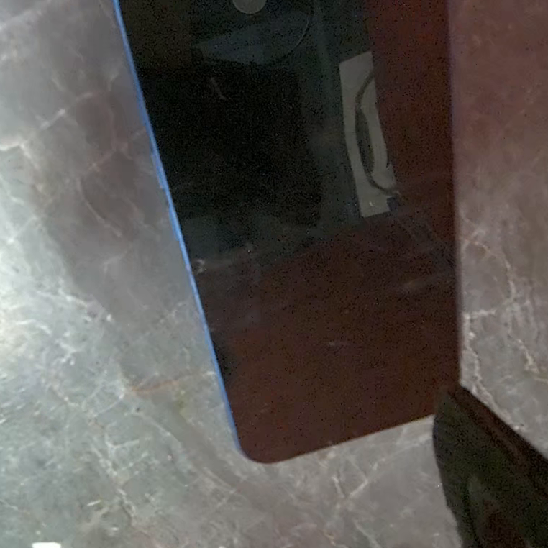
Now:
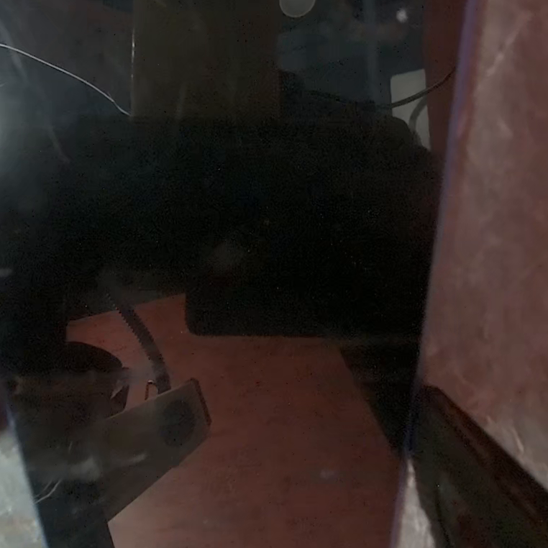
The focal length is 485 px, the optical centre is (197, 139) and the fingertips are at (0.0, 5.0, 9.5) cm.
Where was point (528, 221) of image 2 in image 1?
[497, 100]
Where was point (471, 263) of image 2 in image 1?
[464, 134]
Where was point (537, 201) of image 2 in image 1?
[501, 85]
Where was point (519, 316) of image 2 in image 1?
[498, 167]
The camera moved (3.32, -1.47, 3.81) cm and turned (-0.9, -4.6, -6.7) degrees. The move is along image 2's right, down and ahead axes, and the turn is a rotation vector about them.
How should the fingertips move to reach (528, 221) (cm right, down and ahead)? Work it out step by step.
In image 1: (497, 100)
Lens distortion: small, but non-square pixels can throw off triangulation
Depth by eye ≈ 8.2 cm
Right of the camera = (x - centre x) · depth / focal length = (528 - 197) · 8.2 / 485 = 5.6 cm
Down from the camera = (y - centre y) · depth / focal length = (221 - 139) · 8.2 / 485 = 1.4 cm
From the fingertips = (right, down, depth) - fingertips = (5.6, 1.4, 8.2) - (0.0, 5.0, 9.5) = (5.6, -3.6, -1.3) cm
Between the fingers? no
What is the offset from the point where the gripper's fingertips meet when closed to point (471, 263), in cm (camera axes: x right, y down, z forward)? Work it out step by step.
In image 1: (464, 134)
Lens distortion: small, but non-square pixels can throw off triangulation
Depth by eye ≈ 8.5 cm
Right of the camera ≈ 4.8 cm
Down from the camera ≈ 2.0 cm
From the fingertips = (right, down, depth) - fingertips = (4.8, 2.0, 8.5) - (0.0, 5.0, 9.5) = (4.8, -3.0, -1.0) cm
Between the fingers? no
